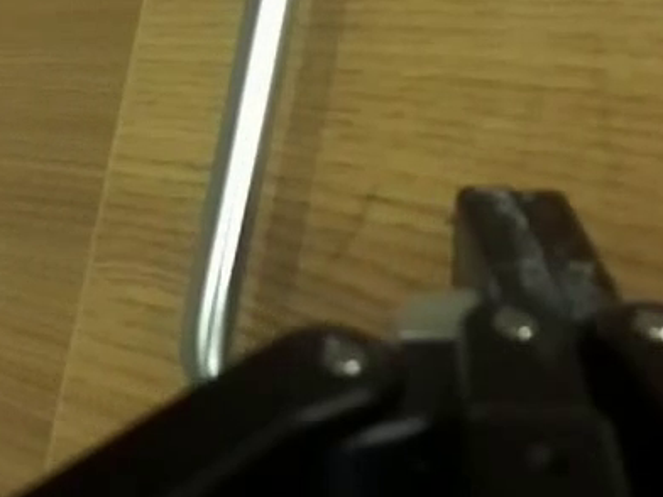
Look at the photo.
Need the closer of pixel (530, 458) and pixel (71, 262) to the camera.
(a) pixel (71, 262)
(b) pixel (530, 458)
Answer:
(b) pixel (530, 458)
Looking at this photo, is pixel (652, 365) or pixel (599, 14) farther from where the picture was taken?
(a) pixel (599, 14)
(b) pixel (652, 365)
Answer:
(a) pixel (599, 14)
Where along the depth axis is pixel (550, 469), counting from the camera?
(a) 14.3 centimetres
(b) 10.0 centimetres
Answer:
(b) 10.0 centimetres
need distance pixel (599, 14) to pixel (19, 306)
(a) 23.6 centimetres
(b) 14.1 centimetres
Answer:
(a) 23.6 centimetres
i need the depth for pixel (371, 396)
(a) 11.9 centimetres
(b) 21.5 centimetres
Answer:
(a) 11.9 centimetres
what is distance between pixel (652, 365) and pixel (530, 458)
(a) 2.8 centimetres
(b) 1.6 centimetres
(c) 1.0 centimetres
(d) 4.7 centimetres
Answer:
(a) 2.8 centimetres
